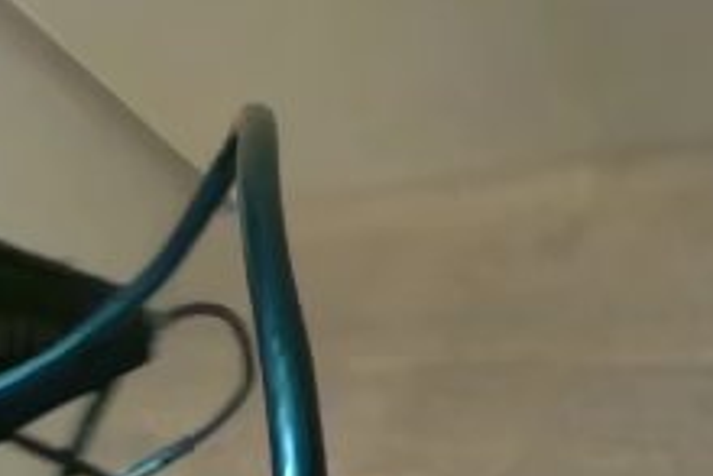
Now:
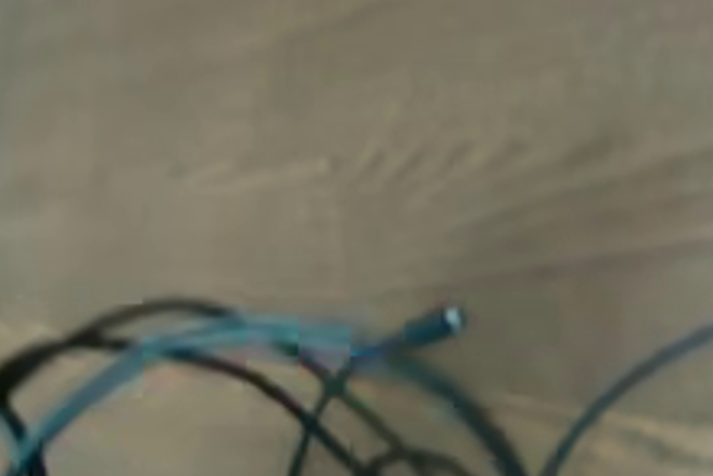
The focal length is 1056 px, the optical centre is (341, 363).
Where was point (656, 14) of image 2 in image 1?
out of view
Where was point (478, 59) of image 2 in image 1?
[594, 427]
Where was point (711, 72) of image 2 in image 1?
out of view
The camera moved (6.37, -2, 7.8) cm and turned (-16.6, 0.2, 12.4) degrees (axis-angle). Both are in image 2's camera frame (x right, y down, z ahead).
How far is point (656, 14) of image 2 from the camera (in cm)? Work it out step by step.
Same point in image 1: out of view, so can't triangulate
Estimated depth ≈ 45.3 cm
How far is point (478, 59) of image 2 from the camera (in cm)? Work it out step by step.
Same point in image 1: (594, 427)
Lens distortion: small
With the camera's turn undone = (594, 427) rotated by (16.6, -0.2, -12.4) degrees = (572, 61)
Shift in x = 572 - 478 = 94 px
Pixels from centre = 572 - 341 = 231 px
Depth = (focal length · move right - pixels from centre · move ahead) / shift = (1056 · 6.37 - 231 · 7.8) / 94 = (6726.72 - 1801.8) / 94 = 4924.92 / 94 = 52.4 cm
